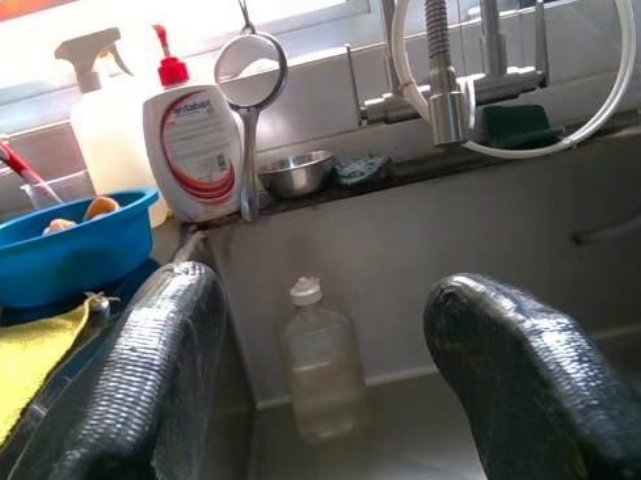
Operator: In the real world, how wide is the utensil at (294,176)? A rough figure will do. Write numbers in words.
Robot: seven centimetres
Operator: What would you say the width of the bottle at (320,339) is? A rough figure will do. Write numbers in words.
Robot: seven centimetres
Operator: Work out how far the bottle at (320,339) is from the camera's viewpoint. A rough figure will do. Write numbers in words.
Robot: fifty-one centimetres
